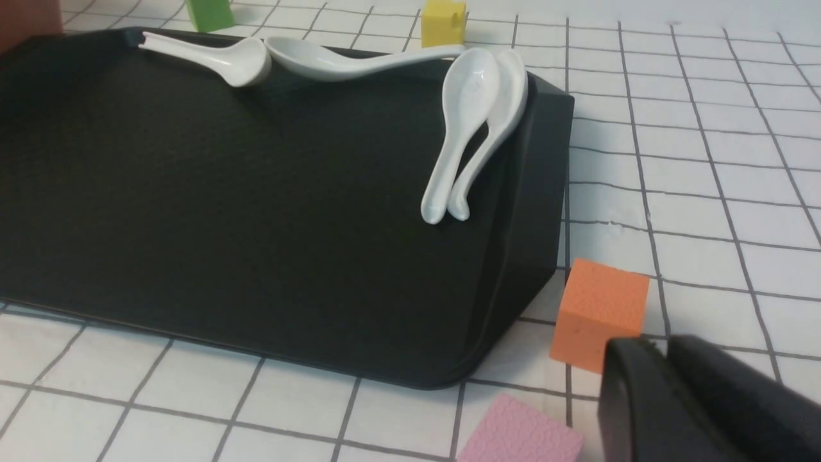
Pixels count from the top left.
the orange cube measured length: 50mm.
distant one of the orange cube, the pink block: The orange cube.
